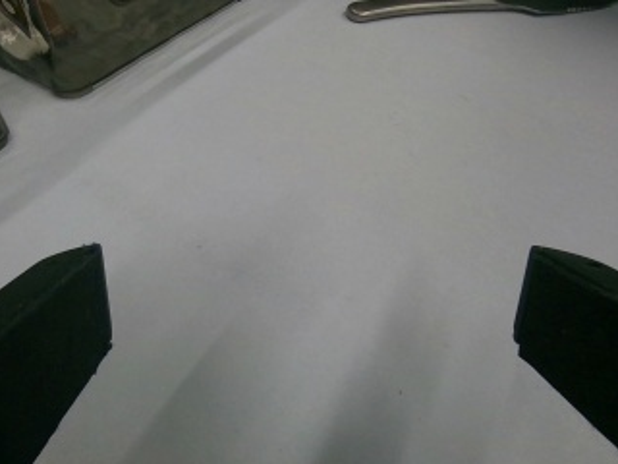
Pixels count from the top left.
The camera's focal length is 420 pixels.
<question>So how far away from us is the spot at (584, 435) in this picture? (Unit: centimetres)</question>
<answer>12.9 centimetres</answer>
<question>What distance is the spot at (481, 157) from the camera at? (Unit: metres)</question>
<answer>0.201 metres</answer>
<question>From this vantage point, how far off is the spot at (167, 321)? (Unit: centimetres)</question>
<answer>12.8 centimetres</answer>
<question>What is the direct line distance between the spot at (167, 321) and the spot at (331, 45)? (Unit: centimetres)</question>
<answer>18.8 centimetres</answer>
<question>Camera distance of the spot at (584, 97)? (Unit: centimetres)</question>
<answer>24.6 centimetres</answer>
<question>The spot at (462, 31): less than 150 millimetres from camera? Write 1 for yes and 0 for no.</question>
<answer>0</answer>
